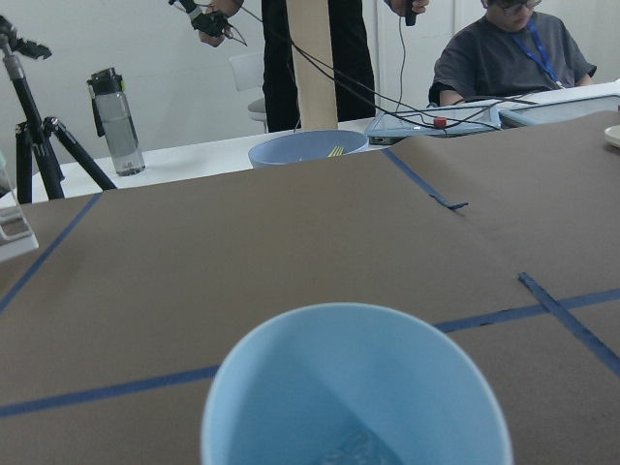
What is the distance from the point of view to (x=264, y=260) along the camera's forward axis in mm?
391

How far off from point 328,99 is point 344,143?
1.368 ft

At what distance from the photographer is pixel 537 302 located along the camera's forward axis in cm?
29.4

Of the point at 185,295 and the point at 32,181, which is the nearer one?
the point at 185,295

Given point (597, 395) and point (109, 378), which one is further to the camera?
point (109, 378)

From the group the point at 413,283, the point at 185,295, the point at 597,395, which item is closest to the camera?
the point at 597,395

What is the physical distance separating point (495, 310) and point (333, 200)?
24.1 centimetres

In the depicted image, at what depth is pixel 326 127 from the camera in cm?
119.7

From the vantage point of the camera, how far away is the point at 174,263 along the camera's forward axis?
406 millimetres

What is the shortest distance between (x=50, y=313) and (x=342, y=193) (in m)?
0.306

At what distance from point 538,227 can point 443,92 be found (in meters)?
1.286

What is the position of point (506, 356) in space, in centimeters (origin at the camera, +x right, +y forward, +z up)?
(11.0, 25.3, -6.9)

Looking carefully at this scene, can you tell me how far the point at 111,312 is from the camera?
1.134 ft

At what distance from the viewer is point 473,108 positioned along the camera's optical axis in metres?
1.113

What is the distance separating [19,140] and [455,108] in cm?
94.2

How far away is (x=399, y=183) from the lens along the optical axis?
51.5 centimetres

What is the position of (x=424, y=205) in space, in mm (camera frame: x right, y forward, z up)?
(115, 452, 29)

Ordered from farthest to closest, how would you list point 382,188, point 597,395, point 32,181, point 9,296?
1. point 32,181
2. point 382,188
3. point 9,296
4. point 597,395

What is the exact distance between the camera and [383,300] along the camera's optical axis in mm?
315

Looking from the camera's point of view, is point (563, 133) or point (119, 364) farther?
point (563, 133)

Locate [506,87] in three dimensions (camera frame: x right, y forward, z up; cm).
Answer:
(65.3, 150.3, 49.3)

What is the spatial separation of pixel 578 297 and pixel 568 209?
141 millimetres

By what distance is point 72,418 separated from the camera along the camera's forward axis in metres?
0.251
